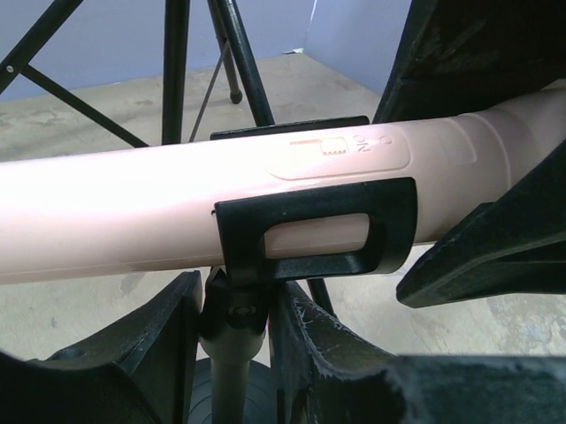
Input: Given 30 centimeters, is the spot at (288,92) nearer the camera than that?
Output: No.
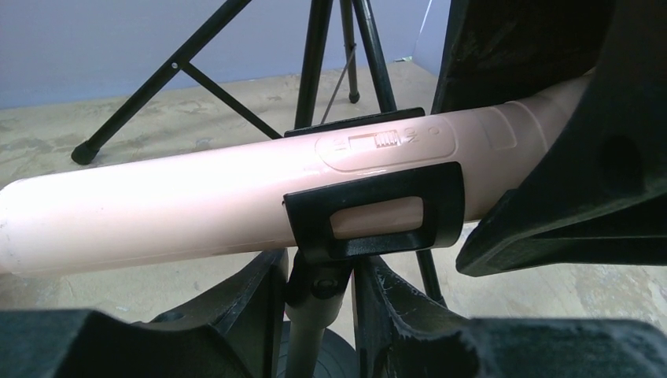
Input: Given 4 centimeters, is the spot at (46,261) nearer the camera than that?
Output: No.
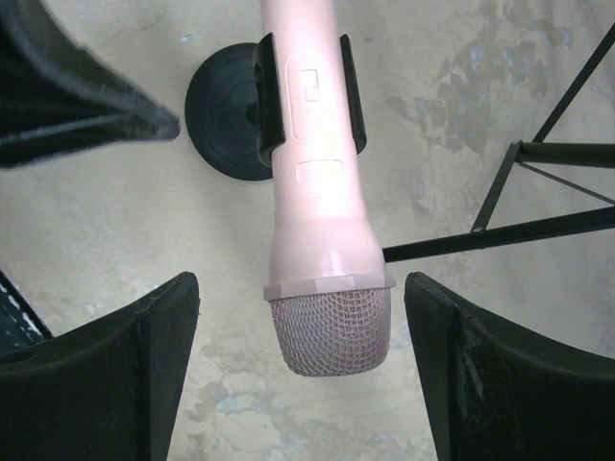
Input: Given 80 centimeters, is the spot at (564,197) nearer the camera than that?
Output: Yes.
